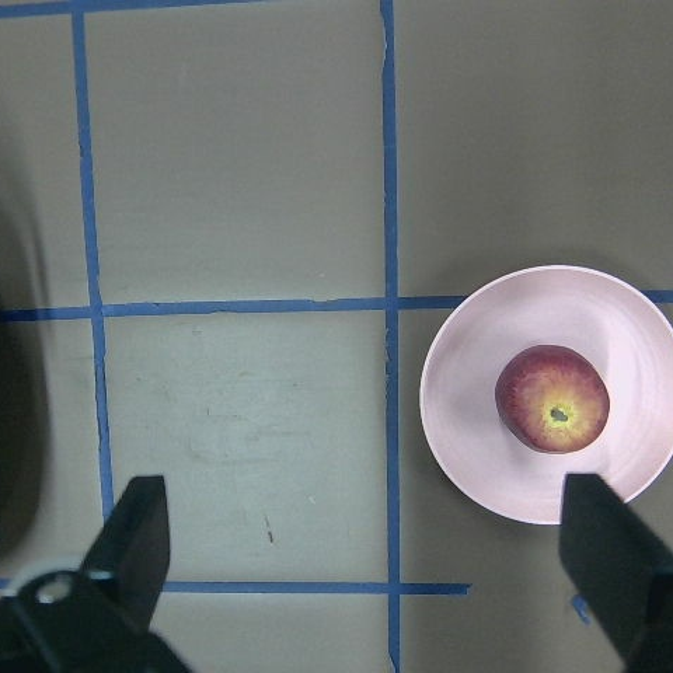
### To bring the apple to the middle of the view, should the image content be dragged right or left?
left

### To keep a napkin apart from the apple, which side of the photo, left or right, should it be placed on?
left

